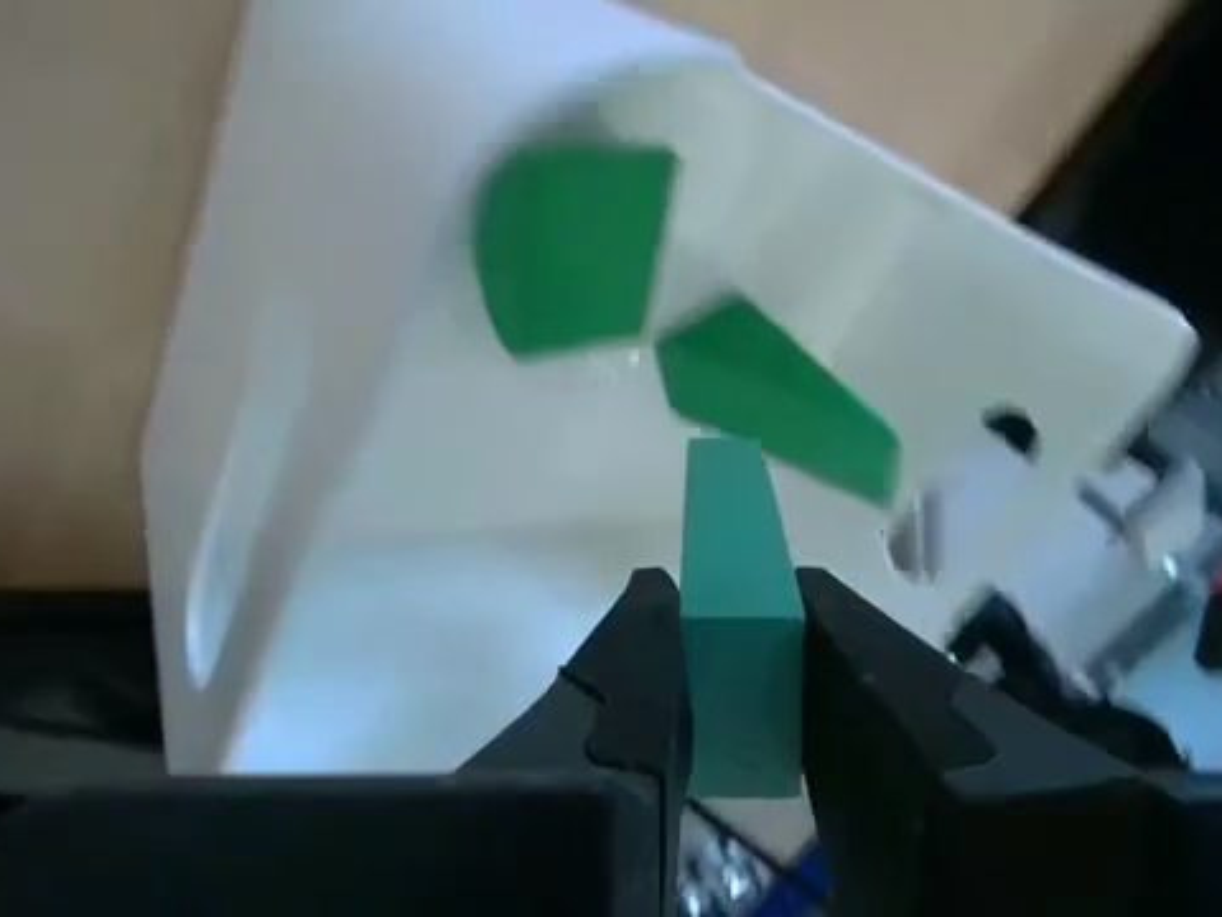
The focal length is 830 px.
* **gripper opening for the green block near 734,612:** 0.013 meters
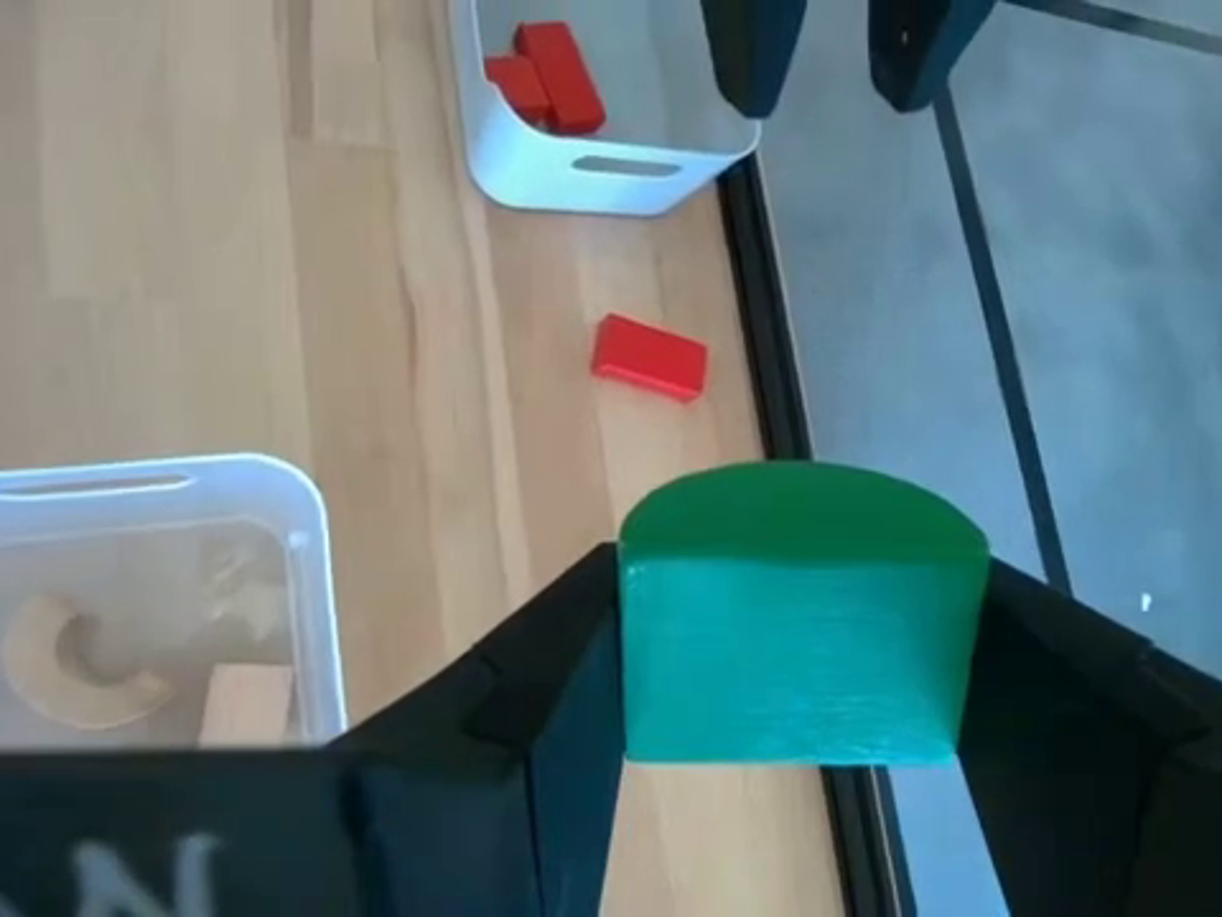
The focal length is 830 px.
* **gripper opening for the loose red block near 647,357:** 0.036 meters
